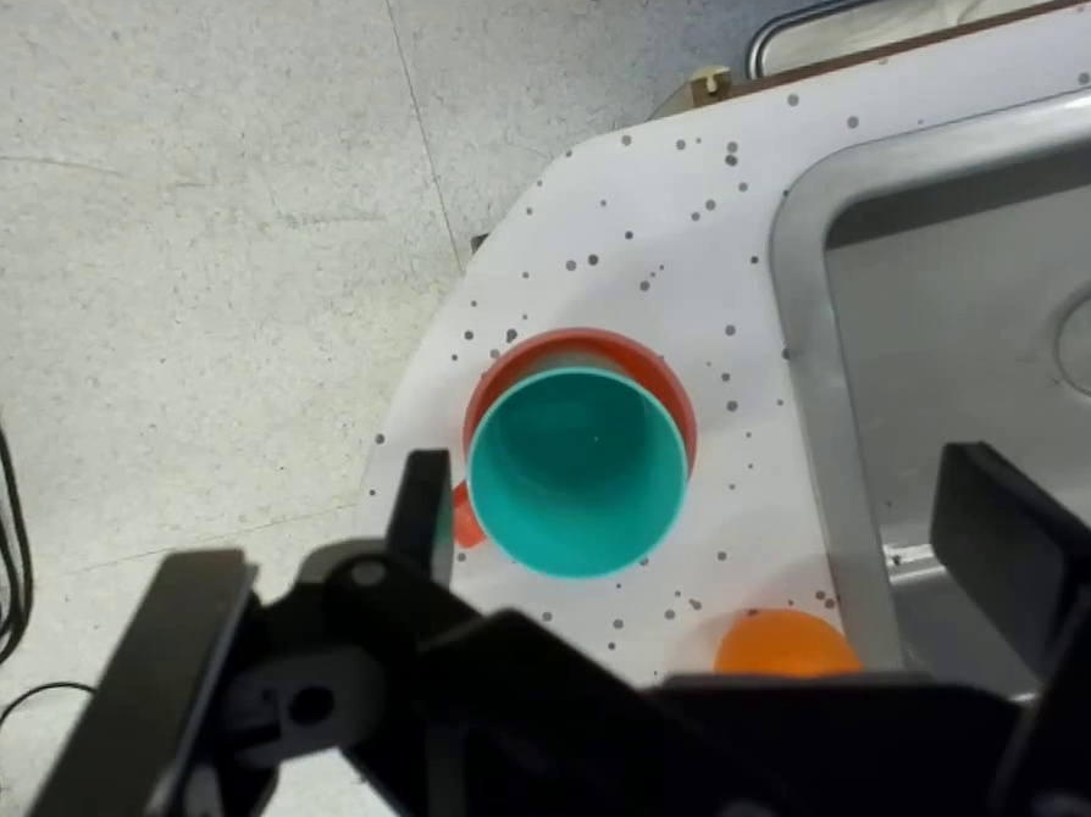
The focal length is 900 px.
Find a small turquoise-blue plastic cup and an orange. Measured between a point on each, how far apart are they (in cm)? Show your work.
Small turquoise-blue plastic cup: pixel (576, 471), depth ≈ 25.9 cm
Orange: pixel (782, 642), depth ≈ 25.2 cm
Gap in the image plane ≈ 7.5 cm
Depth gap = 25.9 − 25.2 = 0.7 cm
Total distance = √(gap in the image plane² + depth gap²) = √(7.5² + 0.7²) = 7.5 cm
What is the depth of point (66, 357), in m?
0.834
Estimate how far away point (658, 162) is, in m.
0.255
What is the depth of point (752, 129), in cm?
25.1
